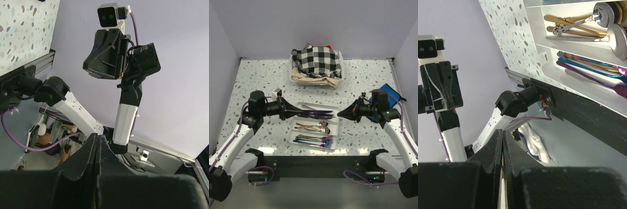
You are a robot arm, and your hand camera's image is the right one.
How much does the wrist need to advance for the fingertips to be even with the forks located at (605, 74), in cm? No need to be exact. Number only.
14

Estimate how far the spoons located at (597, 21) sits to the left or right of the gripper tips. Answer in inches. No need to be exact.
5 to the right

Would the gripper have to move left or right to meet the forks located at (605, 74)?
right

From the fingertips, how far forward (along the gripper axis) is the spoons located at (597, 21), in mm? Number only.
154

